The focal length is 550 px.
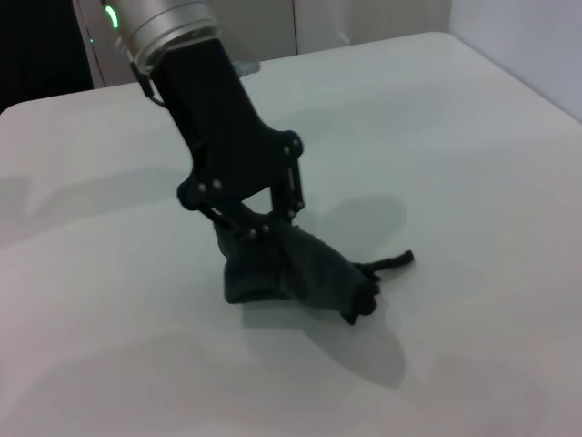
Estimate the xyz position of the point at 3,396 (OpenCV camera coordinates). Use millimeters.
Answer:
(-183, 110, 345)

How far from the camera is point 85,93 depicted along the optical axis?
67.4 cm

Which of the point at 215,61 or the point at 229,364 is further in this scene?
the point at 229,364

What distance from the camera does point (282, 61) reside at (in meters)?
0.723

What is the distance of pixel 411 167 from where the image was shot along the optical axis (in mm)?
523

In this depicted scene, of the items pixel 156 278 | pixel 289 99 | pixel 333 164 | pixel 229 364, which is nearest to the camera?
pixel 229 364

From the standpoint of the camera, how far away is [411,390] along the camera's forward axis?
0.337m

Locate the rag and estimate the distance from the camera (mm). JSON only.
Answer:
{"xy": [300, 272], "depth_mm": 328}

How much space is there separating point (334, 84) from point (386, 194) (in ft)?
0.750

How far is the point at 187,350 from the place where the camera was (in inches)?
14.45

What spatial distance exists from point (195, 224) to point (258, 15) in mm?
1419

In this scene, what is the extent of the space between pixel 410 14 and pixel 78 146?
0.668 metres

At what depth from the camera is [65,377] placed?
35.5 cm

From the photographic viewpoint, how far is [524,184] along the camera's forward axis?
49.5 centimetres

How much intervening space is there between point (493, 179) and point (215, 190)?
293 millimetres

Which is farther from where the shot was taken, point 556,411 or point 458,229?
point 458,229

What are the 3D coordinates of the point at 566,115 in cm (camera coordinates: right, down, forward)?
(28.3, -11.0, 58.6)

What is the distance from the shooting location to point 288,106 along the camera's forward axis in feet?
2.056
